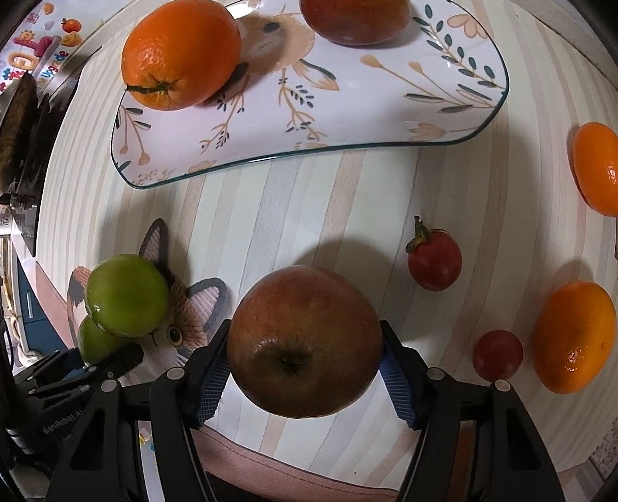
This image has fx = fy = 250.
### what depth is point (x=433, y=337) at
Looks like 116 millimeters.

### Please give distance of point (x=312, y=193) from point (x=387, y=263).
Estimated: 54 millimeters.

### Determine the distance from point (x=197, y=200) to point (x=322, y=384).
I get 133 millimeters.

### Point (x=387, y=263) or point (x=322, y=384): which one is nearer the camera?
Point (x=322, y=384), it seems.

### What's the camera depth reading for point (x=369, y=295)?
Estimated at 124 millimeters.

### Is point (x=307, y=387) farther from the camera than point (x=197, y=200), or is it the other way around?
It's point (x=197, y=200).

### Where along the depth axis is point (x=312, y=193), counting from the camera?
It's about 131 millimeters away.

